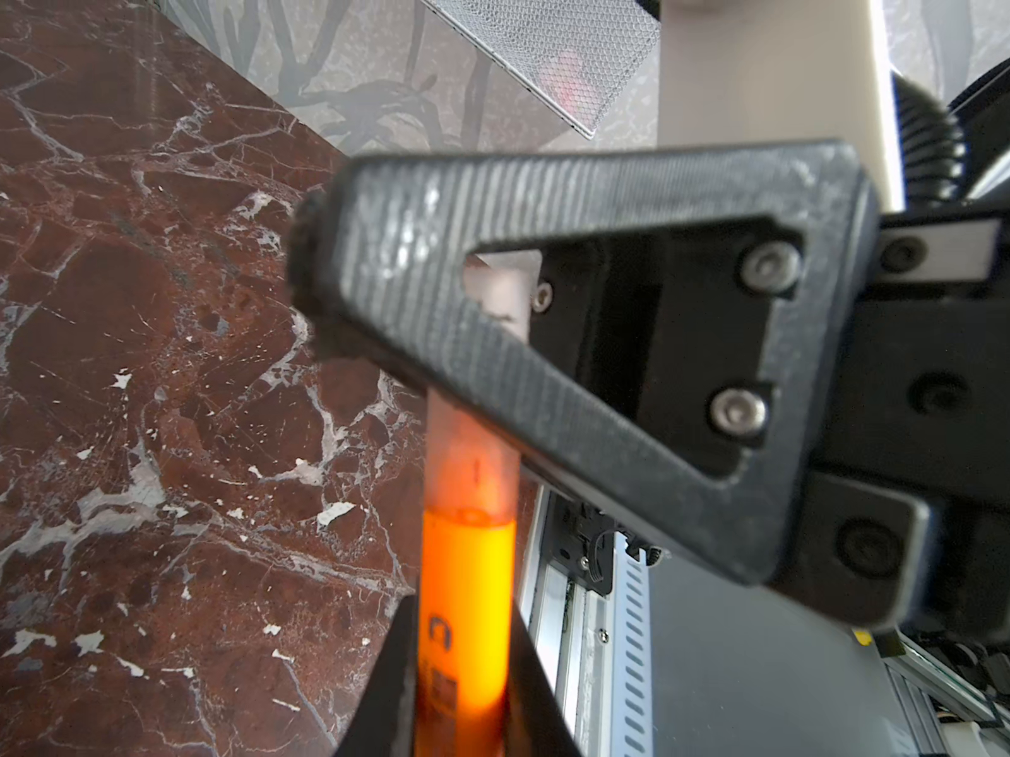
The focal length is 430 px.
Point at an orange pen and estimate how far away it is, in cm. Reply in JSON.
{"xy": [467, 666], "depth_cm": 6.4}
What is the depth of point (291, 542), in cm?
27.1
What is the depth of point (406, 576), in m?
0.295
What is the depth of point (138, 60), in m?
0.460
